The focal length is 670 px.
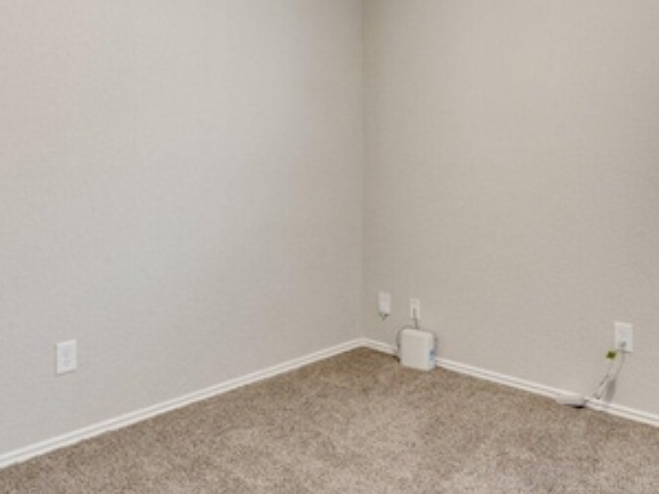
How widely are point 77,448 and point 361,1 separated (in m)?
2.68

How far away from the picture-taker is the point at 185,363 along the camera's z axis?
329 centimetres

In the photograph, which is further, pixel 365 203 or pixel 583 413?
pixel 365 203

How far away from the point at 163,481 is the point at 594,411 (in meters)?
1.83

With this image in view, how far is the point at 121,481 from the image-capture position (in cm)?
260

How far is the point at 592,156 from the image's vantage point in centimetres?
293

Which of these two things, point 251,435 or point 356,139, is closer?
point 251,435

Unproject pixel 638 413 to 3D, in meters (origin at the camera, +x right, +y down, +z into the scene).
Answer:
(1.35, 0.71, 2.94)

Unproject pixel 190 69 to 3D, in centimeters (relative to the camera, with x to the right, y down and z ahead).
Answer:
(-64, -84, 312)

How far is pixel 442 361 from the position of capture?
12.1ft

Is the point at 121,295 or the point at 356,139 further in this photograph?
the point at 356,139

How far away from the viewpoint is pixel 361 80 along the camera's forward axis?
3.88 m

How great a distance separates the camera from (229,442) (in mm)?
2874

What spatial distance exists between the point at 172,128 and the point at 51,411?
4.11ft

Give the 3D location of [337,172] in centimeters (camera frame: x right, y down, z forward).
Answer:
(6, -44, 384)

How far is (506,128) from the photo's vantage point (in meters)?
3.22

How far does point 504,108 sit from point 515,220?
556 millimetres

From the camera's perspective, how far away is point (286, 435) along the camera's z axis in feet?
9.56

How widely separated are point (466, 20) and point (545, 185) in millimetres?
952

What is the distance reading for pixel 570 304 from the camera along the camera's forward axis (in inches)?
123

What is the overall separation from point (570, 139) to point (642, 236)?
0.54 meters
